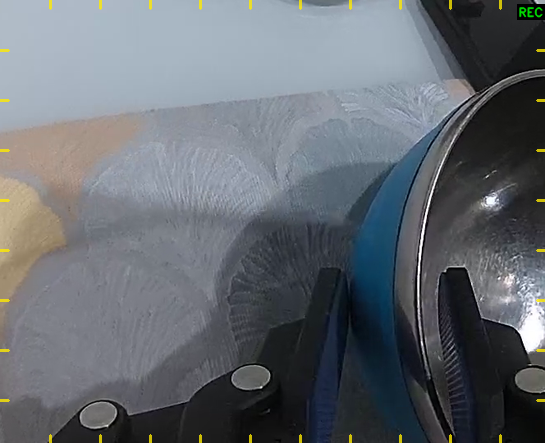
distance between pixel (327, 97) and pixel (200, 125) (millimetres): 50
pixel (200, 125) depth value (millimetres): 160
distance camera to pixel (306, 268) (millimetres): 158
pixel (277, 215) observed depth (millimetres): 160
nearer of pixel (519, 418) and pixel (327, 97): pixel (519, 418)
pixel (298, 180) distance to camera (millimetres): 165
